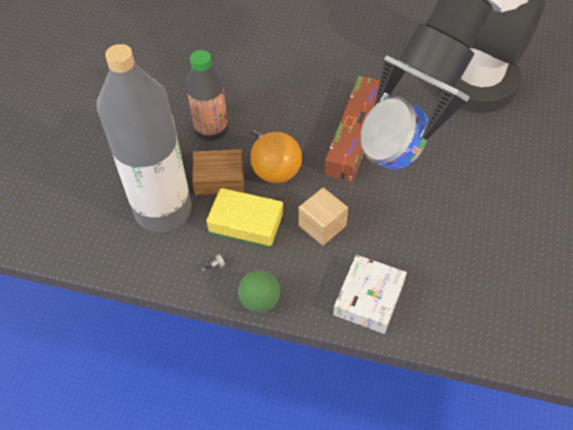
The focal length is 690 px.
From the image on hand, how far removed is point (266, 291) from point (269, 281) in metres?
0.016

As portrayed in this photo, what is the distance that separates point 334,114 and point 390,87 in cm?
29.1

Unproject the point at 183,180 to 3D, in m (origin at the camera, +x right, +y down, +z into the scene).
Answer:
(-0.147, -0.049, 0.996)

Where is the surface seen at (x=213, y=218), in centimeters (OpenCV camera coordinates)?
(-10.5, 0.5, 100.9)

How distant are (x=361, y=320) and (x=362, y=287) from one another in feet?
0.148

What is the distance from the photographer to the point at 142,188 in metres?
0.947

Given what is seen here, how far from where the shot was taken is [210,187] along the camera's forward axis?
3.474 ft

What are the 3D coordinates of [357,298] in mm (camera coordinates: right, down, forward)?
(97, 114, 936)

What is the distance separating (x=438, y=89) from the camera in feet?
3.900

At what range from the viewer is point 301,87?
120.3 cm

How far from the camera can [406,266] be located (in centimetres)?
99.8

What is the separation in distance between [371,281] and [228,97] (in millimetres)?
435

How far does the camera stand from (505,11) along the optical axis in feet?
3.384

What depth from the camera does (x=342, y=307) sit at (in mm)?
930

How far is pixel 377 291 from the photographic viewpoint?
3.091ft

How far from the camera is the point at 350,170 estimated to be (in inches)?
41.86
